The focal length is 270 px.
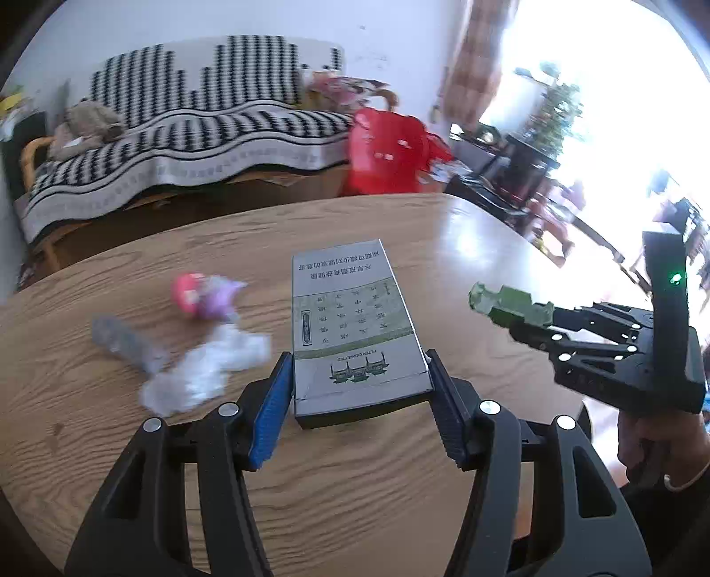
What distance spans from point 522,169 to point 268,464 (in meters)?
1.983

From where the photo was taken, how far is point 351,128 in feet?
3.065

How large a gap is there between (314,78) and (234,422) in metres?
1.645

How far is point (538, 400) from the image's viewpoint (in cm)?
25.7

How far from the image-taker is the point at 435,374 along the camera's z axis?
0.329 feet

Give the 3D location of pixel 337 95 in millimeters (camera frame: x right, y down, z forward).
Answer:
(-92, -922, 1078)

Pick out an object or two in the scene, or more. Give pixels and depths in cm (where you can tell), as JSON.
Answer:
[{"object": "black-and-white striped blanket", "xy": [200, 129], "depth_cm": 74.3}, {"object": "clear plastic wrapper", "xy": [124, 342]}, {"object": "round wooden table", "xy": [400, 488], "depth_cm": 17.7}, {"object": "flat grey-green cardboard box", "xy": [355, 329], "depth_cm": 12.2}]

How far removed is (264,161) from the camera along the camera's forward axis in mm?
896

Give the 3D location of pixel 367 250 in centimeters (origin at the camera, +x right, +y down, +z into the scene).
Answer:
(0.7, -2.1, 15.9)

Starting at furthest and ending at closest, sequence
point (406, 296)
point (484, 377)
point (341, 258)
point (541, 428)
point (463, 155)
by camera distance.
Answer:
point (463, 155) > point (406, 296) > point (484, 377) > point (341, 258) > point (541, 428)

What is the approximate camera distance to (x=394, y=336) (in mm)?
118

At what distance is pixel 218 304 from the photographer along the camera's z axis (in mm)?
245

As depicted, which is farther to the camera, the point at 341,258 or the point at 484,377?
the point at 484,377

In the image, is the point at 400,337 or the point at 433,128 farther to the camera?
the point at 433,128

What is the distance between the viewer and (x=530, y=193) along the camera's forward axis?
1.434m

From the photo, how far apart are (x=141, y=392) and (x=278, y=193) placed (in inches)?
58.64

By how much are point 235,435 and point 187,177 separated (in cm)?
96.6

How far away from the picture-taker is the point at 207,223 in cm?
38.5
